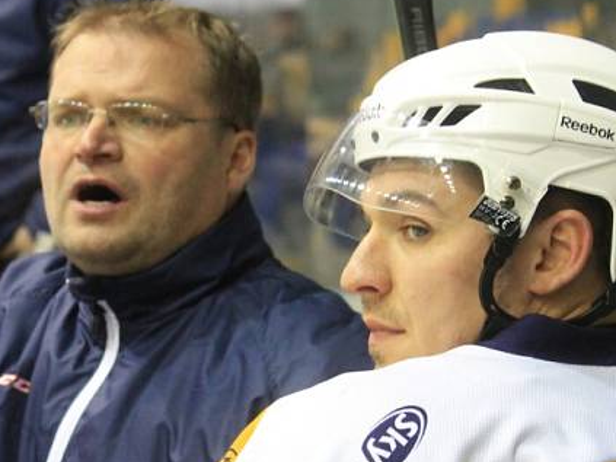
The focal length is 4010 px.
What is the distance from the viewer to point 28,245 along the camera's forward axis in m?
7.57

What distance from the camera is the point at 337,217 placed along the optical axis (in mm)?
3995

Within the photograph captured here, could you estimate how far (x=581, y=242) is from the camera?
341 cm

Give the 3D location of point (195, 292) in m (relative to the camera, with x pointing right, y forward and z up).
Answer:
(-0.13, 4.69, -0.07)

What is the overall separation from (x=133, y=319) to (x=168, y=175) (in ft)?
0.76

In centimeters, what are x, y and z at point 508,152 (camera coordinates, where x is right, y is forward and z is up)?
(17, 339, 7)

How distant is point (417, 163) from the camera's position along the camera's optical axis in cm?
348

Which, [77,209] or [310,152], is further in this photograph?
[310,152]

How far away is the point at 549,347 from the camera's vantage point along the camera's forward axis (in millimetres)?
3204

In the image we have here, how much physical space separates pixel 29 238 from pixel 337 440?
15.0 ft

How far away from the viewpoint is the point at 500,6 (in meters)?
10.3

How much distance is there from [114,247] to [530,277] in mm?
1352

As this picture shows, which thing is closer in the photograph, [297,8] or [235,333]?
[235,333]

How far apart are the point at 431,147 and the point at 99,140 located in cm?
143

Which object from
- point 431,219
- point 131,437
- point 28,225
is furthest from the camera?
point 28,225

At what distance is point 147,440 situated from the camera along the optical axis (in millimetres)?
4430

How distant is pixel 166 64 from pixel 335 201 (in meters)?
1.04

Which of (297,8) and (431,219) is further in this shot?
(297,8)

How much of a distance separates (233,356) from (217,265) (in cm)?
24

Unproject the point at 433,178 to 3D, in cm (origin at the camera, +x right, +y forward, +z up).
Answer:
(11, 345, 5)

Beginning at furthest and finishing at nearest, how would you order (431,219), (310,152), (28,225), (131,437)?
(310,152) > (28,225) > (131,437) > (431,219)

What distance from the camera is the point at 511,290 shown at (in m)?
3.39

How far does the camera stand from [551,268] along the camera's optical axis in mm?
3412
